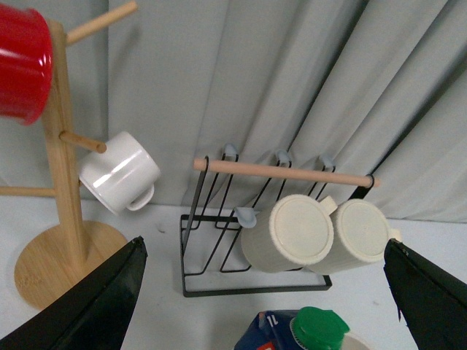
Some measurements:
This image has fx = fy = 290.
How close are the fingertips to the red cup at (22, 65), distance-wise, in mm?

165

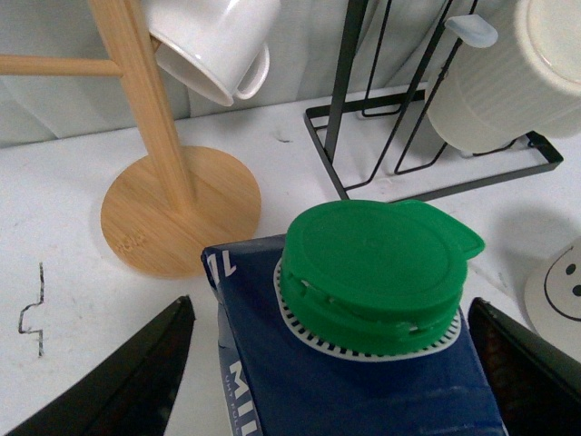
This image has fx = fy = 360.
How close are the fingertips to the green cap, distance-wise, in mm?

44

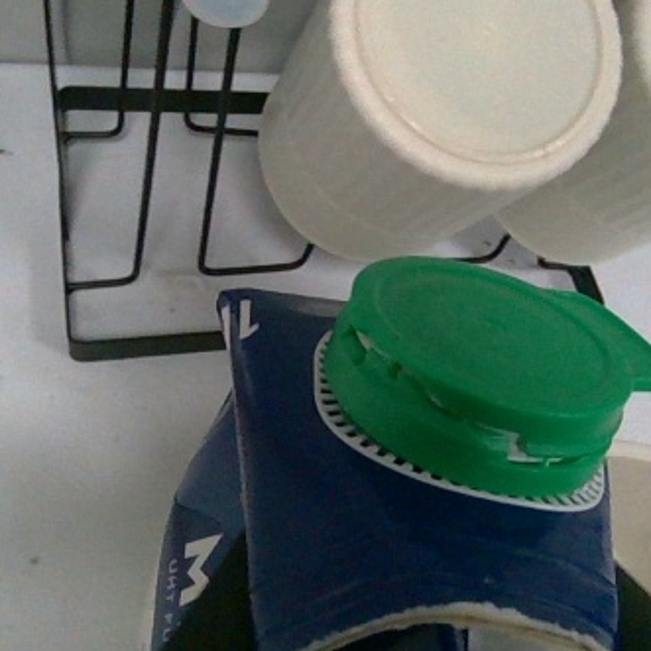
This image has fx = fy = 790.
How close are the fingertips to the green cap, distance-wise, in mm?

34

